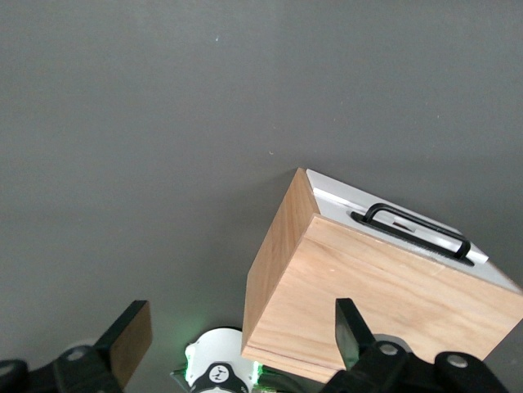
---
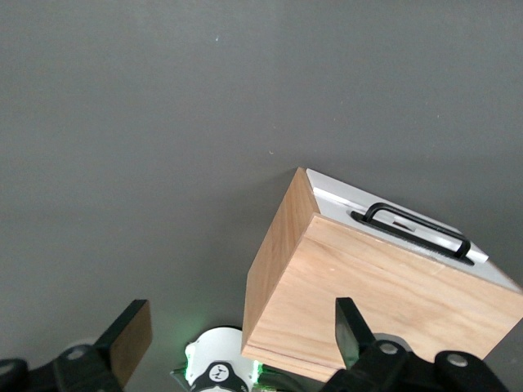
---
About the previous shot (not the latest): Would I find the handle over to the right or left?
right
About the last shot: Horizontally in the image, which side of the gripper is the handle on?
right
